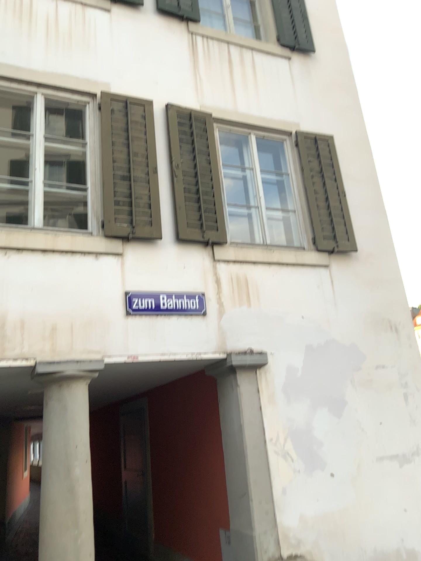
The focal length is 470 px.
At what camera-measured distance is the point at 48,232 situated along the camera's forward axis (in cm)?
394

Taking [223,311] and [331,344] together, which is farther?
[331,344]

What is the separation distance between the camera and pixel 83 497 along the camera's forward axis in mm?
3410

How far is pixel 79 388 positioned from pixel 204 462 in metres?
1.75

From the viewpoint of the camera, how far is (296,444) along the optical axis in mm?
4266

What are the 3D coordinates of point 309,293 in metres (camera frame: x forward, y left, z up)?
(4.89, -1.02, -0.15)

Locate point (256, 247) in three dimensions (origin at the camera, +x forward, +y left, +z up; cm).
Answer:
(484, -47, 32)

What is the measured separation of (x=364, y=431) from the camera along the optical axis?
4.61 meters

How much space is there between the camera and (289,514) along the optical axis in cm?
402

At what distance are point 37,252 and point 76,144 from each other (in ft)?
4.13

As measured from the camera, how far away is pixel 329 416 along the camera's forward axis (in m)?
4.50

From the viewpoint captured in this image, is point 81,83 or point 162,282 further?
point 81,83

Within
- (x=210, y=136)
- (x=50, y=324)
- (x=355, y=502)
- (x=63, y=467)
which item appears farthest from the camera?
(x=210, y=136)

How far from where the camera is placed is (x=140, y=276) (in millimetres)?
4160

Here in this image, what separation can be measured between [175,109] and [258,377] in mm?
2880

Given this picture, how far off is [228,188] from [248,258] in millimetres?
831

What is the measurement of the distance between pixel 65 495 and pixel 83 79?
3.73 metres

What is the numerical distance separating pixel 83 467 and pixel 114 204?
2212 millimetres

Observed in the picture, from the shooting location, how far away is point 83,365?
3.69 metres

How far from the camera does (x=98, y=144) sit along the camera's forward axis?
4.41m

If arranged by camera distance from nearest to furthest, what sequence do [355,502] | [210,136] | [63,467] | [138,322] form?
[63,467] → [138,322] → [355,502] → [210,136]

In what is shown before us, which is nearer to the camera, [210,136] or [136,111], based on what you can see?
[136,111]

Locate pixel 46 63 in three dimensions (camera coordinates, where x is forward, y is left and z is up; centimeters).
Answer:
(460, 162, 212)
